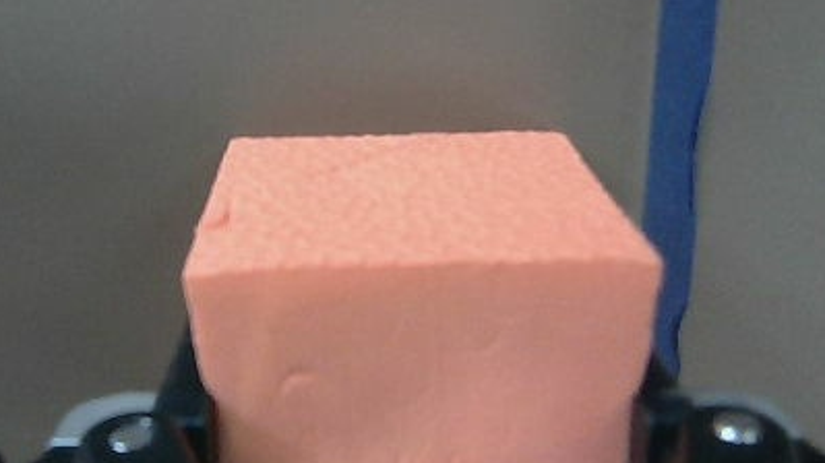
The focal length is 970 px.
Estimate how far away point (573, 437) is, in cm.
12.3
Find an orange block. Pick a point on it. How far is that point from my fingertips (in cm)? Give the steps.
Where the fingertips would meet: at (404, 347), depth ~ 15.9 cm
Orange block: at (422, 306), depth ~ 11.9 cm
Forward = object depth - fingertip depth = 11.9 - 15.9 = -4.0 cm
Right of the fingertips ~ -0.1 cm
Down from the fingertips ~ -1.5 cm
Total distance = sqrt(forward**2 + right**2 + down**2) = sqrt((-4.0)**2 + (-0.1)**2 + (-1.5)**2) = 4.3 cm
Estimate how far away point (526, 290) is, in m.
0.118
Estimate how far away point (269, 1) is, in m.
0.169
